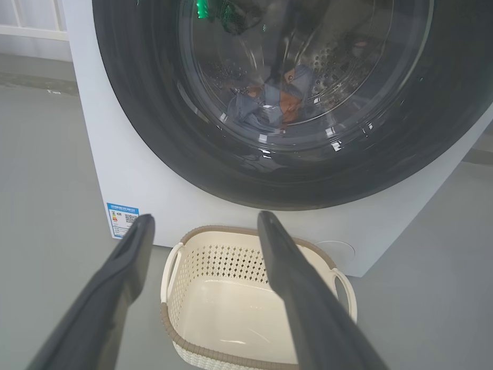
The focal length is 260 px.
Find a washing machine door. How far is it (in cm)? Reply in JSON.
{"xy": [140, 94], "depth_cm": 34.6}
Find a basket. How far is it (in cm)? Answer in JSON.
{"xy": [219, 254], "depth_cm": 52.7}
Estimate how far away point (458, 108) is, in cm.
29.5
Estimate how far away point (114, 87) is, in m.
0.35
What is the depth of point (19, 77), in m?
1.10
